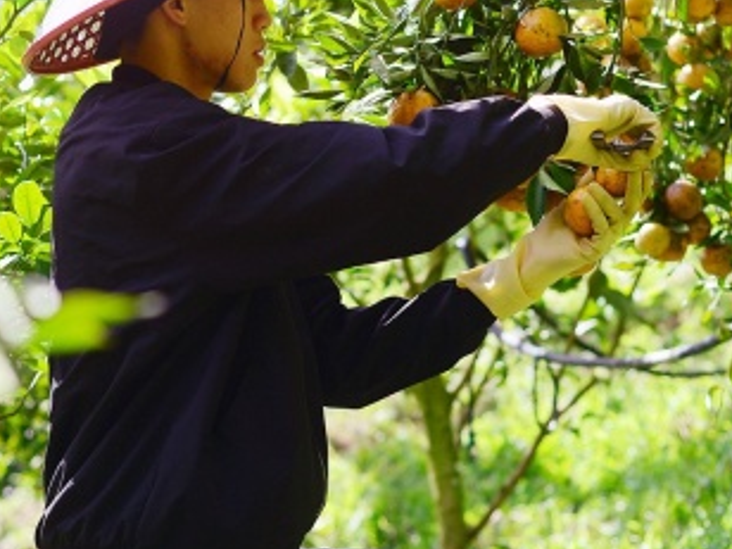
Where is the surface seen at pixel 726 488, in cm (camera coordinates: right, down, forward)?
(99, 58, 475)

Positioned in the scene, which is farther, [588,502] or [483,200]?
[588,502]

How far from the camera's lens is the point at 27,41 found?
2937mm

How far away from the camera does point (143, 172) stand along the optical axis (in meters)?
2.02

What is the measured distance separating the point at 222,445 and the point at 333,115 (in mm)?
679

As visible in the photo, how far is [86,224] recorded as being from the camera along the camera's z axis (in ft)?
6.86

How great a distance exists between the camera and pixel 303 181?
1.98 meters

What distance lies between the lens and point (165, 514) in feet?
6.64

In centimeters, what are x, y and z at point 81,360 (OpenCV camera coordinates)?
(-35, 11, 214)

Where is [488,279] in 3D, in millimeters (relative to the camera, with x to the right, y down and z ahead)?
(164, 6, 2300)

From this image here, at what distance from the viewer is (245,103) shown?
3.16 m

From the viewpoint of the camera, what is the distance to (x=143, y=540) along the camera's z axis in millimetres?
2032

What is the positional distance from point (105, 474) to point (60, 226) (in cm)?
31

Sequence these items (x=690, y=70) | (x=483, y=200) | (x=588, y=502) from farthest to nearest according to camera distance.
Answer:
(x=588, y=502)
(x=690, y=70)
(x=483, y=200)

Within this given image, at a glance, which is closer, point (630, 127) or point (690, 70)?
point (630, 127)

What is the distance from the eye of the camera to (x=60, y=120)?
120 inches

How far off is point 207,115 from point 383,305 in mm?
474

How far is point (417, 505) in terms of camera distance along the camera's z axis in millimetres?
5689

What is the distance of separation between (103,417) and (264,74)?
1286 mm

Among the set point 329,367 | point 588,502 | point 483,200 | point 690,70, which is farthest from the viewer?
point 588,502

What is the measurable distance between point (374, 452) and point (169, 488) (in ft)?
13.9

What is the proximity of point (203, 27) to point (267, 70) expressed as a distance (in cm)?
94

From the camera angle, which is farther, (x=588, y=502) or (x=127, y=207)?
(x=588, y=502)
